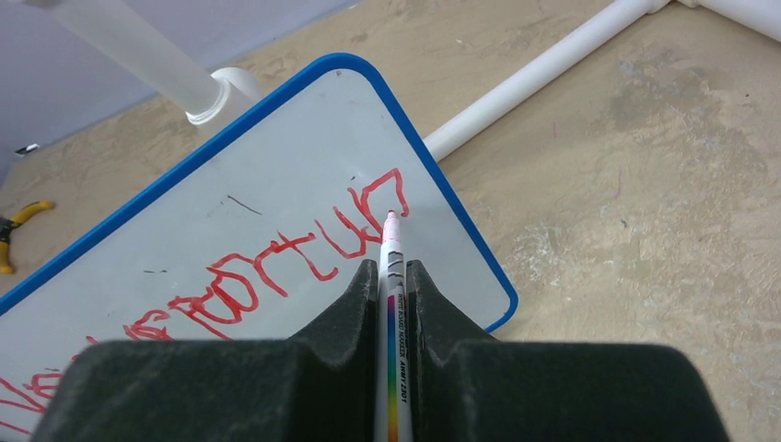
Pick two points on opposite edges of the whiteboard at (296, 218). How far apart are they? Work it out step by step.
Actual span ≈ 20.9 cm
Edges: (21, 284), (448, 183)
Span in the image = √((448 − 21)² + (284 − 183)²) = 439 px
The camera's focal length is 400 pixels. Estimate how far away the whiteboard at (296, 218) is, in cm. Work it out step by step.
Distance from the camera = focal length × actual span / span in the image = 400 × 20.9 / 439 = 19.0 cm
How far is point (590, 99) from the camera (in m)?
0.349
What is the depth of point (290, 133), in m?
0.178
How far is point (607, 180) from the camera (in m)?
0.316
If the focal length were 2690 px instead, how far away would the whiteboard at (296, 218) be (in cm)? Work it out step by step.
Distance from the camera = focal length × actual span / span in the image = 2690 × 20.9 / 439 = 128.1 cm
